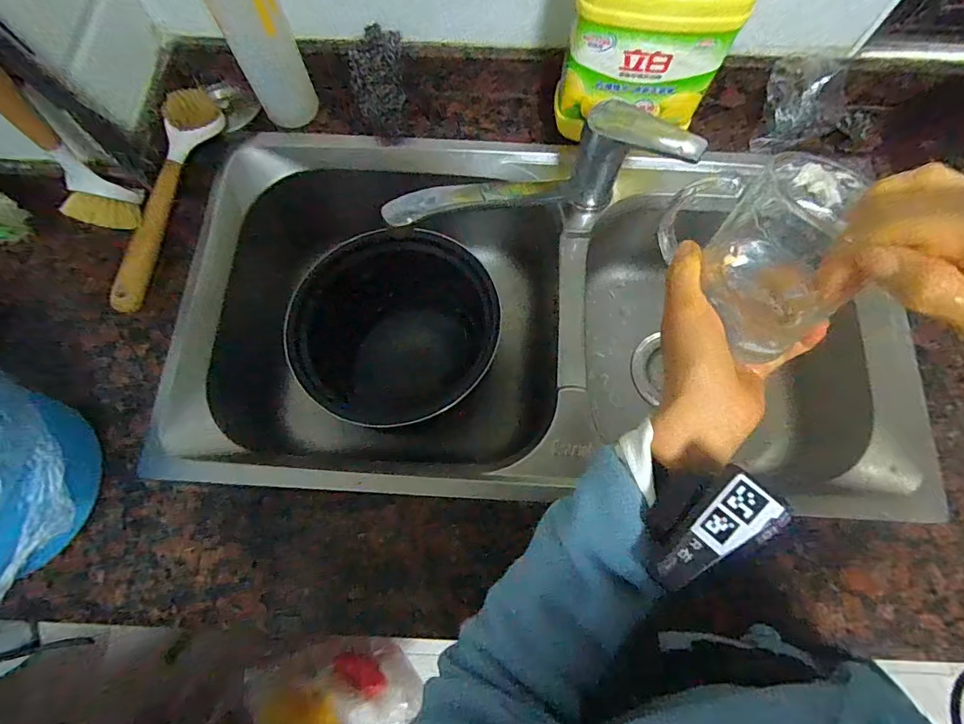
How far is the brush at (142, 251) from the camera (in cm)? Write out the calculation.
Opposite edges: (207, 92), (110, 304)
Real size across the line of sight: about 24.9 cm
Size in pixels = sqrt((207 - 110)^2 + (304 - 92)^2) = 233 px
Focal length: about 470 px
Distance from the camera = focal length * real size / size in pixels = 470 * 24.9 / 233 = 50.2 cm
